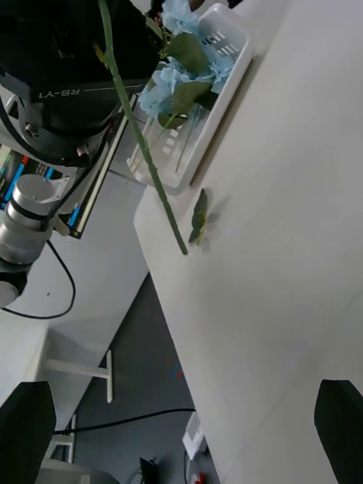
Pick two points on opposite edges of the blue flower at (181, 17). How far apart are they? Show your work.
Physical span ≈ 7.6 cm
Endpoints: (162, 17), (197, 17)
Apparent span = 197 − 162 = 35 px
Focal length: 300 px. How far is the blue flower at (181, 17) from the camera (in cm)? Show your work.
Depth = focal length × physical span ÷ apparent span = 300 × 7.6 ÷ 35 = 65.1 cm
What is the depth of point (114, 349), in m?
3.178
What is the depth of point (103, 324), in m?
3.133
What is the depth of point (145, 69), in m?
0.237
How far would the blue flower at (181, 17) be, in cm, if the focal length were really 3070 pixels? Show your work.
Depth = focal length × physical span ÷ apparent span = 3070 × 7.6 ÷ 35 = 666.6 cm
